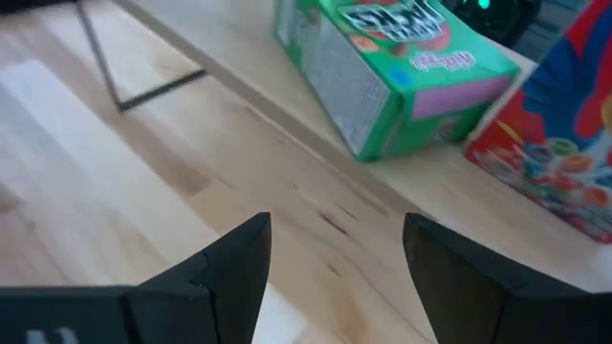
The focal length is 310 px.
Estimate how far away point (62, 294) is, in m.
0.034
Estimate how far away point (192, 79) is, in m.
0.388
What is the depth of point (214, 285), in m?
0.059
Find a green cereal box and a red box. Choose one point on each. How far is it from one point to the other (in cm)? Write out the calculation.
Green cereal box: at (406, 75), depth ≈ 12.1 cm
Red box: at (542, 146), depth ≈ 13.3 cm
Gap in the image plane ≈ 6.9 cm
Depth gap = 13.3 - 12.1 = 1.2 cm
Straight-line distance = sqrt(gap in the image plane^2 + depth gap^2) = sqrt(6.9^2 + 1.2^2) = 7.0 cm
